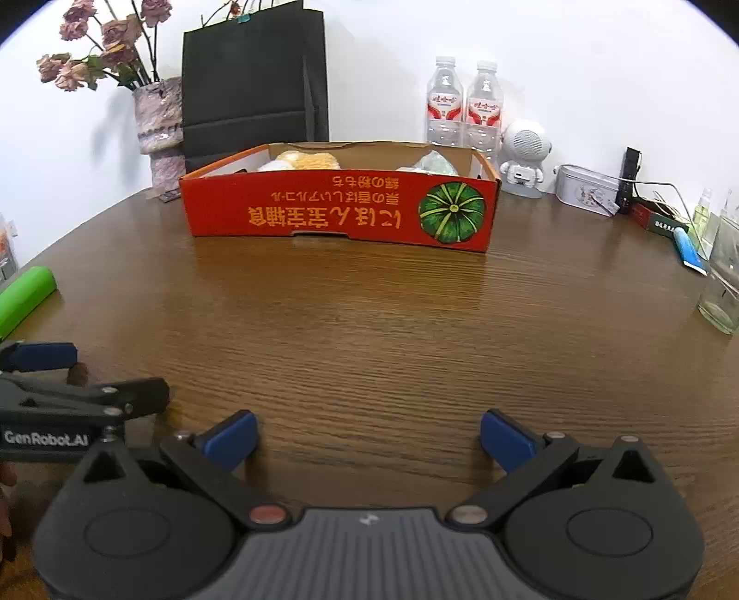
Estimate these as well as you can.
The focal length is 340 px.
What distance separates point <329, 431> from the camera? I need it in cm.

15.4 centimetres, roughly.

Is point <223, 247> further back in the scene than point <222, 340>? (yes/no)

yes

Tell me the distance between point <530, 126> and point <222, 340>. I need it in cm.

I get 53.4 centimetres.

